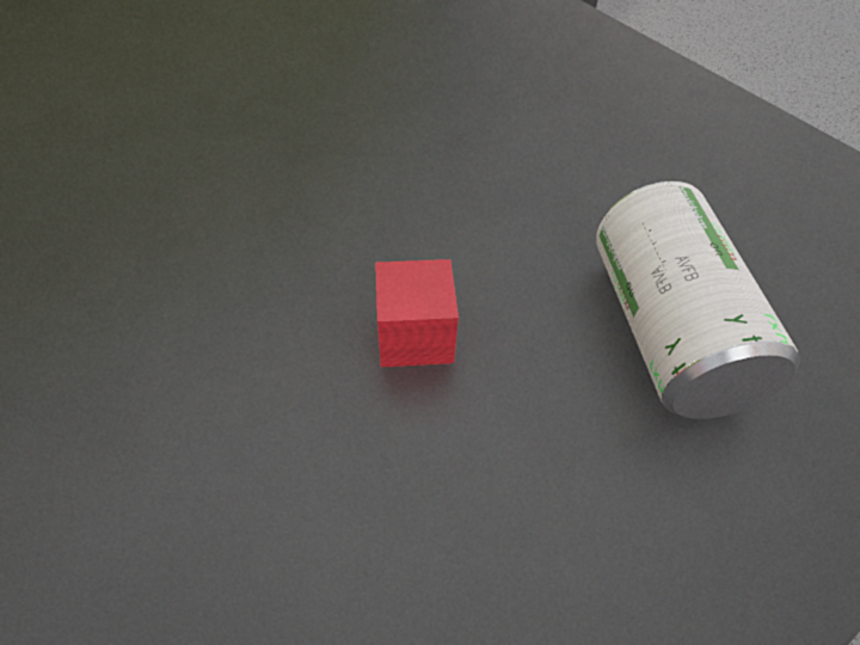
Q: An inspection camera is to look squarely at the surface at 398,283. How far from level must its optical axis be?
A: 90°
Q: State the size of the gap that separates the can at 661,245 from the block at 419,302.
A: 9 cm
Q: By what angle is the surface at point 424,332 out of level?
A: 90°
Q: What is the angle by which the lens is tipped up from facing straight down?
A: 38°
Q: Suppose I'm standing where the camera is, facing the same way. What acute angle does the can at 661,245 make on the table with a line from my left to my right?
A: 83°
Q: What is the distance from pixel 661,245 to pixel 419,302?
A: 13 cm
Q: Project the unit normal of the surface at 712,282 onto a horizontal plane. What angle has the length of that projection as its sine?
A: 10°
